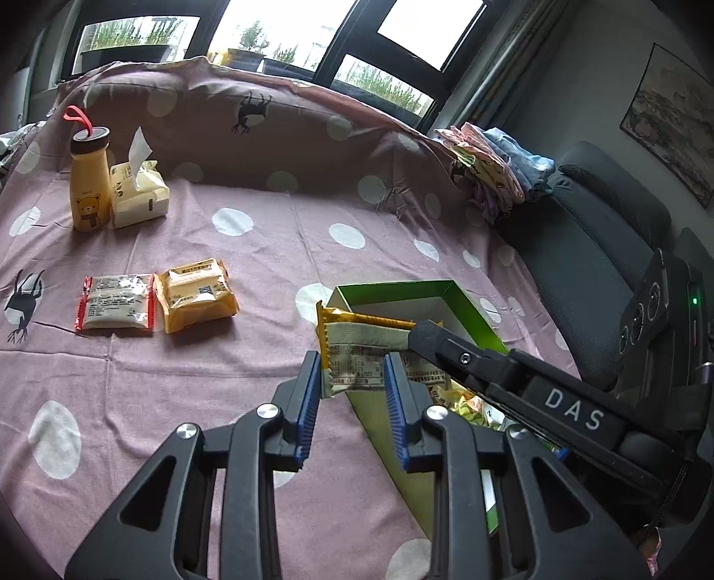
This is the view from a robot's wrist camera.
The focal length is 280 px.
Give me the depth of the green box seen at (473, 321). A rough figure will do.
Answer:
Around 35 centimeters
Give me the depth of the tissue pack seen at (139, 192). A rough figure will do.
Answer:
Around 26 centimeters
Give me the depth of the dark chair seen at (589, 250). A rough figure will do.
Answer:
Around 66 centimeters
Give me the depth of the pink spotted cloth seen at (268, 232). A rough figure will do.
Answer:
Around 40 centimeters
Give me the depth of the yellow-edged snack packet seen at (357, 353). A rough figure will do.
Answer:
Around 13 centimeters
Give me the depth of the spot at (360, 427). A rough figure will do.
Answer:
Around 24 centimeters
